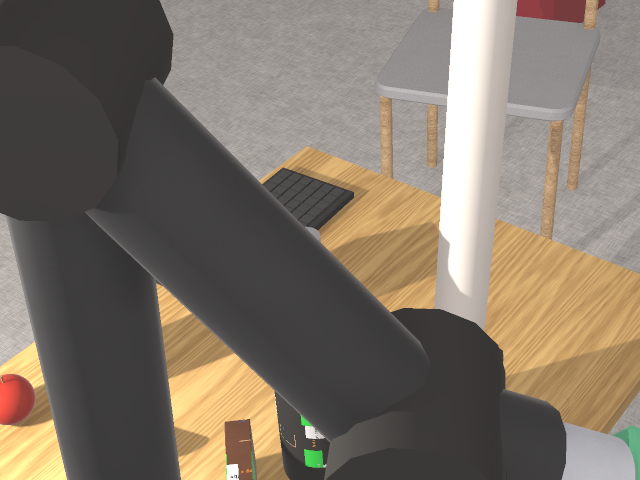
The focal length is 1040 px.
[request] Is pixel x=519, y=477 further back in the scene than pixel x=595, y=154?
[reply] No.
[request] Estimate how far from the lens pixel x=298, y=140 is. Use a full sentence.
[reply] The estimated depth of pixel x=298, y=140 from the camera is 117.8 inches.
[request] Pixel x=86, y=268 — depth? Use a full sentence.
[reply] The distance from the camera to pixel x=86, y=268 is 20.8 inches.
[request] Tell me the distance from the viewpoint to pixel x=458, y=313. Use a full sentence.
[reply] Seen from the camera, pixel x=458, y=313 lies at a depth of 40.5 inches.
[request] what's the real distance pixel x=304, y=463 to pixel x=519, y=477
Use a full sentence.
[reply] The estimated distance from pixel x=519, y=477 to pixel x=304, y=463 is 22.6 inches.
[request] Tell me if pixel x=304, y=463 is beyond 30 inches from the camera.
[reply] Yes.
[request] camera to pixel x=237, y=208 distance pls
Use a full sentence.
[reply] From where the picture was taken, pixel x=237, y=208 is about 19.5 inches away.
